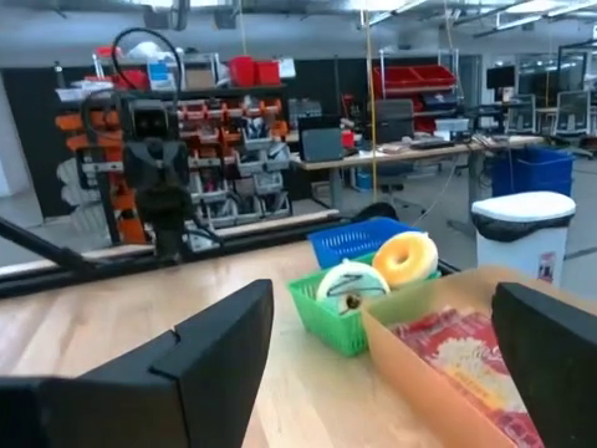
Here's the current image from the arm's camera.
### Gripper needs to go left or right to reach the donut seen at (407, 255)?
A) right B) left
A

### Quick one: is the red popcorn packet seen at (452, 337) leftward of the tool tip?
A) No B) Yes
A

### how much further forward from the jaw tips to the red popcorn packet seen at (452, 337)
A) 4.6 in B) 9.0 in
B

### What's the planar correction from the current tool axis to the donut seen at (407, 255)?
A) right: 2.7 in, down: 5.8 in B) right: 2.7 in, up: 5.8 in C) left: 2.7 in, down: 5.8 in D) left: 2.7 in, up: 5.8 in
A

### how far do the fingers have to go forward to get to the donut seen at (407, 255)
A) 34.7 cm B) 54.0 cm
A

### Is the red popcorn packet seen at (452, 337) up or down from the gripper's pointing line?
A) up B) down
B

